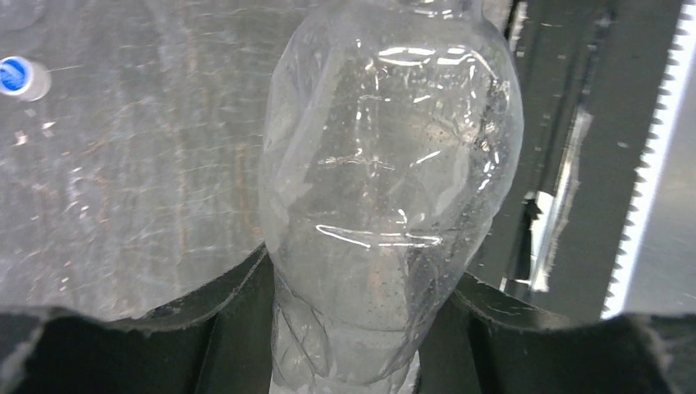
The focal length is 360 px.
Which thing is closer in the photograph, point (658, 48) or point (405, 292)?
point (405, 292)

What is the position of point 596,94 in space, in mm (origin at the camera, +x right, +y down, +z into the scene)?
(177, -75, 256)

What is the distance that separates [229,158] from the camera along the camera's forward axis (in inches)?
10.77

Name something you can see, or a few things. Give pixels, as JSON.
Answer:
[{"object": "clear unlabelled bottle", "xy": [394, 205]}]

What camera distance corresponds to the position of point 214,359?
0.225 ft

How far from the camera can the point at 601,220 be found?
0.845ft

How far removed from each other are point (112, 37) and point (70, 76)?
0.150 ft

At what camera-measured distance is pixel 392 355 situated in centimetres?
8.6

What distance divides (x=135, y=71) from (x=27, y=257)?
17.4 cm

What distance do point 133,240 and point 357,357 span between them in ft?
0.855

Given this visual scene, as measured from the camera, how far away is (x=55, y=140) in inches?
11.03

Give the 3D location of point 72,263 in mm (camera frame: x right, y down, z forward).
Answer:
(-226, 52, 282)

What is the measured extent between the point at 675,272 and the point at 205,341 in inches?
12.84

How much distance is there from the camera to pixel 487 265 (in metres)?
0.266

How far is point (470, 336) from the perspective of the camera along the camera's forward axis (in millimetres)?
74

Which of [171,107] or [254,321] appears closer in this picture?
[254,321]

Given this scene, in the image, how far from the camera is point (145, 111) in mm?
276

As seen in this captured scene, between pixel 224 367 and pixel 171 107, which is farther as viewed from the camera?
pixel 171 107
